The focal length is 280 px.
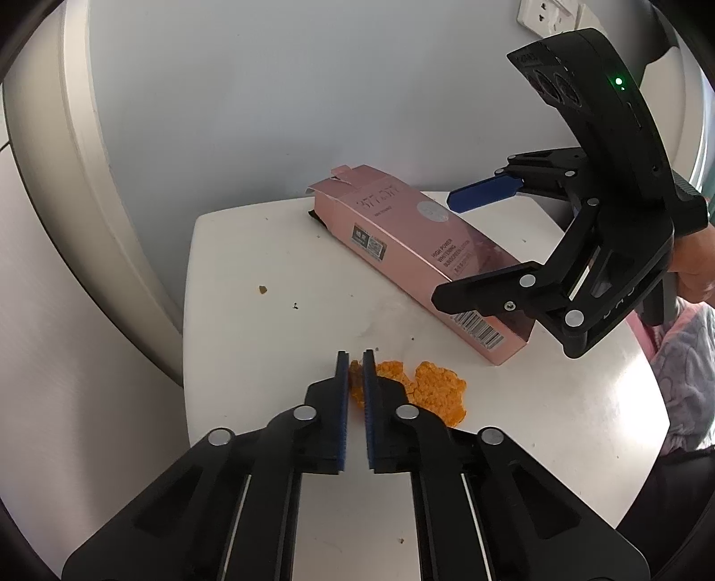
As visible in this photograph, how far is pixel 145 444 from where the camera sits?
0.185 meters

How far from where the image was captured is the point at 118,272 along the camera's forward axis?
188 mm

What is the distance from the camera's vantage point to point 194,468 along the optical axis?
5.2 cm

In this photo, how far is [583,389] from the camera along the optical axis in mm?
152

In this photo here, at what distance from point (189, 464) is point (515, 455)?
0.086 m

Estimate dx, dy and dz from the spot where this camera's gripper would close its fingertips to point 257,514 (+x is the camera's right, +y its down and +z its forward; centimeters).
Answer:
(-2.0, 1.2, -9.0)

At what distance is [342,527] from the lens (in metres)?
0.097

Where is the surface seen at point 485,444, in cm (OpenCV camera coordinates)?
(3.5, 4.2, 6.0)

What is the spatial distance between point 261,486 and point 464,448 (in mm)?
56

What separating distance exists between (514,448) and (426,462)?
0.026m

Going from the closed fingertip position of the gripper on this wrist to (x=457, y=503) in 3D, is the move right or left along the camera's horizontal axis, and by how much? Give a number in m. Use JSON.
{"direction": "right", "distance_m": 0.022}

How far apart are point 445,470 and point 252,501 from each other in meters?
0.045

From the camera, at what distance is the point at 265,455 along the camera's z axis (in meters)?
0.058

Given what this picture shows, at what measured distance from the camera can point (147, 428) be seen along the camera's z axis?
8.04 inches

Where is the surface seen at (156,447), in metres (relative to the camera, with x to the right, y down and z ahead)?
(-0.218, 0.171, 0.205)

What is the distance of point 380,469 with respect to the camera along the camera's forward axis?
0.211 ft

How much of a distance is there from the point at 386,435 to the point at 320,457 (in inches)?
0.80

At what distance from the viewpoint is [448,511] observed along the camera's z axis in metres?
0.041

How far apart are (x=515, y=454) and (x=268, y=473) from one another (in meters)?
0.063

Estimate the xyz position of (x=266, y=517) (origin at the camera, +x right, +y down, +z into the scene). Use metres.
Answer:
(-0.018, 0.046, 0.040)
